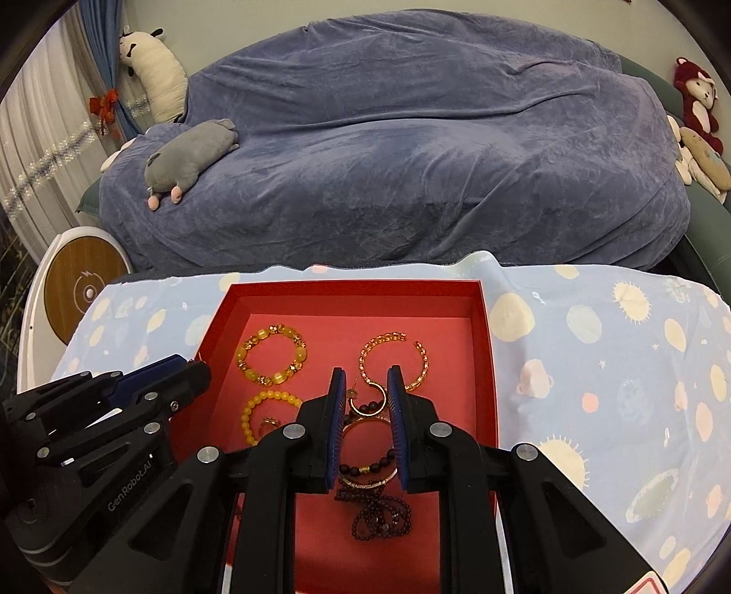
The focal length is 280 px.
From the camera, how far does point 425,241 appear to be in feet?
2.449

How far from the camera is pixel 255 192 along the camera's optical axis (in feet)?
2.299

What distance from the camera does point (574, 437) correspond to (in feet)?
0.539

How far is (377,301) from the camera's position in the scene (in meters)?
0.255

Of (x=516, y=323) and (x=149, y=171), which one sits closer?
(x=516, y=323)

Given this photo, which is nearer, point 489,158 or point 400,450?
point 400,450

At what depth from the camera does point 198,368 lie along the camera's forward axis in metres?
0.133

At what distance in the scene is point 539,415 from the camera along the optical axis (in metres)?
0.175

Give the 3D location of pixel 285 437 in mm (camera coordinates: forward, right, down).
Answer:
(74, -24, 38)

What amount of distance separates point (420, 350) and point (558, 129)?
3.047 ft

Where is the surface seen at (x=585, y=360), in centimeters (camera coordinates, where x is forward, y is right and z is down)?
(20.3, 20.4, 4.9)

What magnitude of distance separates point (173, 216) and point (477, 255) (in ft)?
3.092

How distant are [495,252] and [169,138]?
1.420m

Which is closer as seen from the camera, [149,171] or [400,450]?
[400,450]

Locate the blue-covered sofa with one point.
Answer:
(411,151)

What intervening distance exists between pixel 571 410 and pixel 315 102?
1.137 m

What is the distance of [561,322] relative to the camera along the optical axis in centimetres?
23.3

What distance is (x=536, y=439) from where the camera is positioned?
16.4cm
